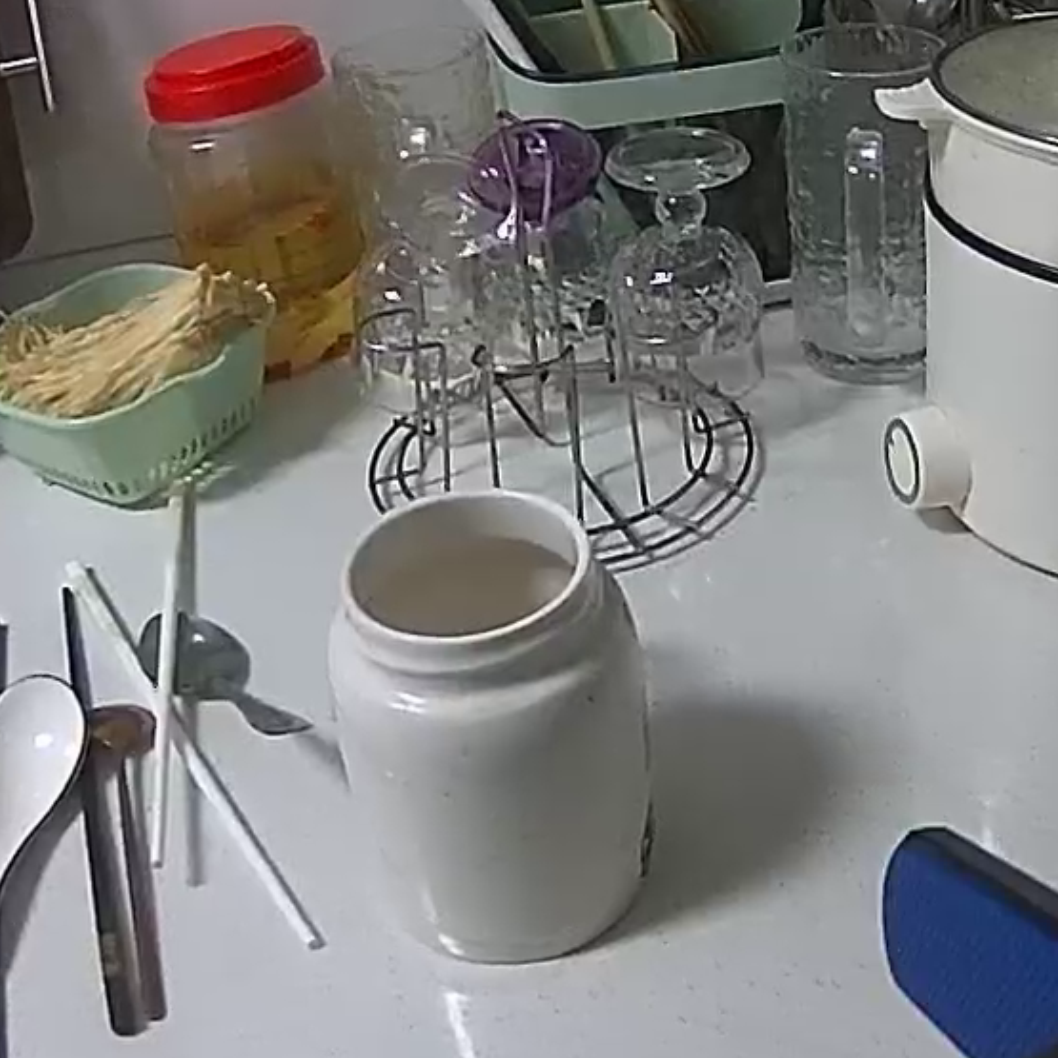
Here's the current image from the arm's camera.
A robot ignoring depth compares the image sizes of the white jar seen at (479, 654) and the red-lidded jar seen at (256, 182). Would it underestimate or overestimate the true size of the red-lidded jar seen at (256, 182) relative to the white jar seen at (479, 654)?
1) overestimate
2) underestimate
2)
Would it be incorrect to say the red-lidded jar seen at (256, 182) sits farther from the lens than the white jar seen at (479, 654)?
1) yes
2) no
2)
Which way would a fan aimed from the red-lidded jar seen at (256, 182) at the white jar seen at (479, 654) push the air, left or right as seen by the camera?
1) left
2) right
2)
In standard image pixel coordinates, would the check x(the white jar seen at (479, 654)) > x(the red-lidded jar seen at (256, 182)) pass?
1) yes
2) no
1)
